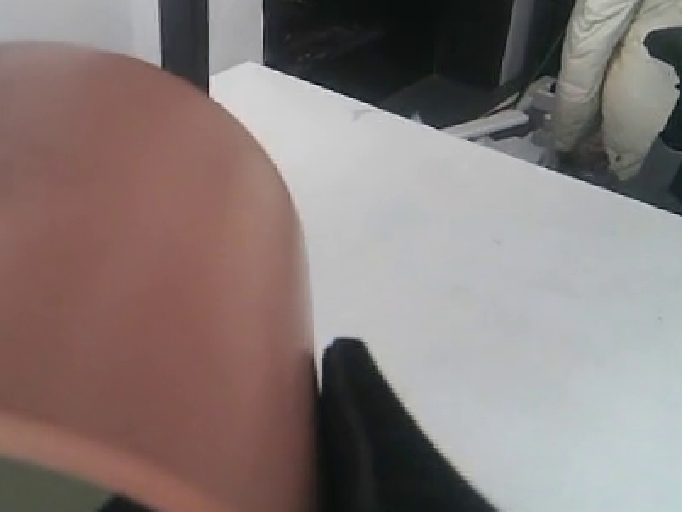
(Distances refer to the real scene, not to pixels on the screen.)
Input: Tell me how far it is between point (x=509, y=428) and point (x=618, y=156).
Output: 113.9 centimeters
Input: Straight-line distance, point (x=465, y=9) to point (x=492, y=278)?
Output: 187.9 centimeters
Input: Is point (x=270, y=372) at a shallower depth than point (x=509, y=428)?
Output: yes
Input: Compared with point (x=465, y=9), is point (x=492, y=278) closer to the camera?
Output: yes
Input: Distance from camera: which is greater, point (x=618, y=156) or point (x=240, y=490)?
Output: point (x=618, y=156)
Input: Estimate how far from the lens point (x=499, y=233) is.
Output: 61.1 centimeters
